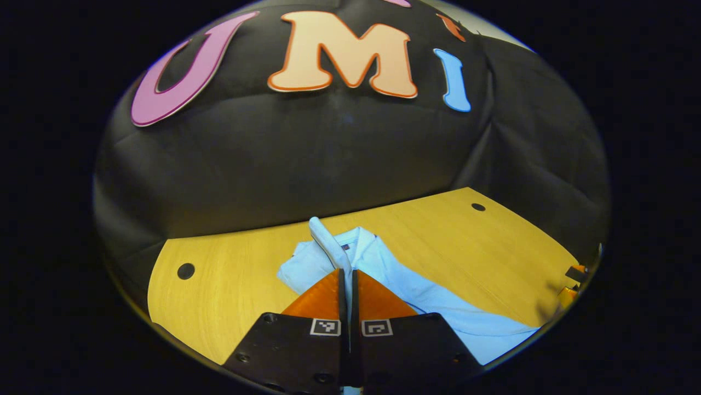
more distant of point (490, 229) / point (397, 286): Point (490, 229)
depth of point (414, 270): 26.9 cm
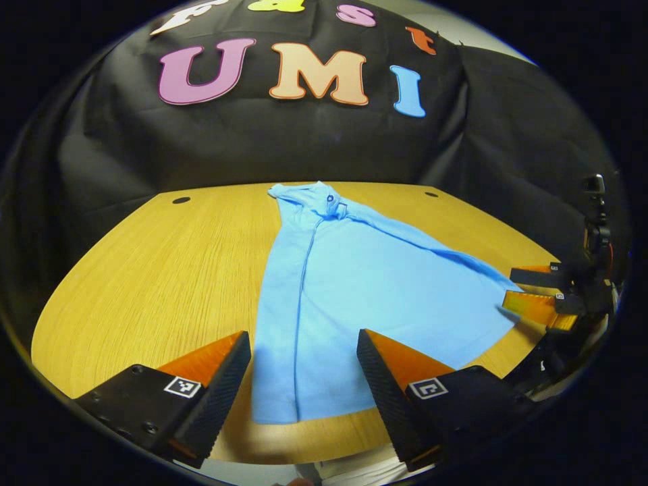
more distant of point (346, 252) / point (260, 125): Point (260, 125)
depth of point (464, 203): 66.8 cm
